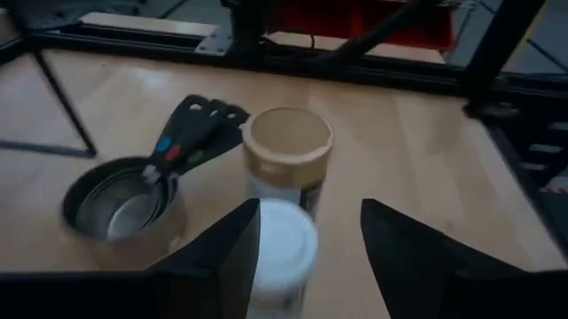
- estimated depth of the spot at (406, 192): 305 millimeters.
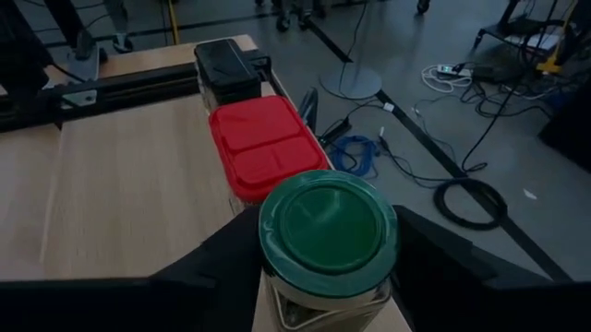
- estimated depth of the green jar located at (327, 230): 90 millimeters.
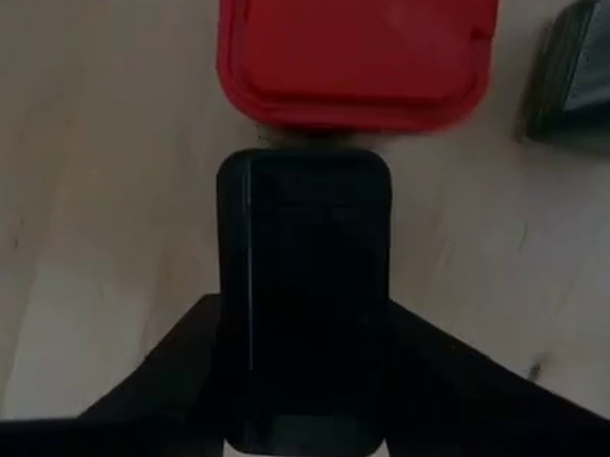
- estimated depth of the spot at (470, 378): 70 millimeters.
